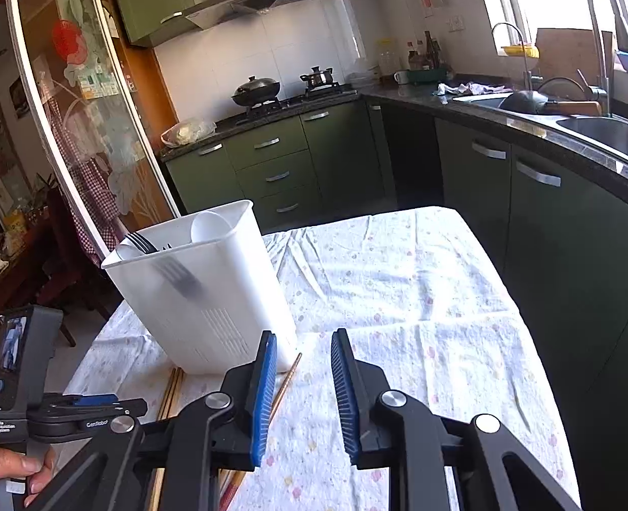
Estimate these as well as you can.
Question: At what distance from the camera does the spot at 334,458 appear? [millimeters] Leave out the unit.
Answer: 206

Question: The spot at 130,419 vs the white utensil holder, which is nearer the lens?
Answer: spot at 130,419

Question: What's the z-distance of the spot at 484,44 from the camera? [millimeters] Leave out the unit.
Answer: 1100

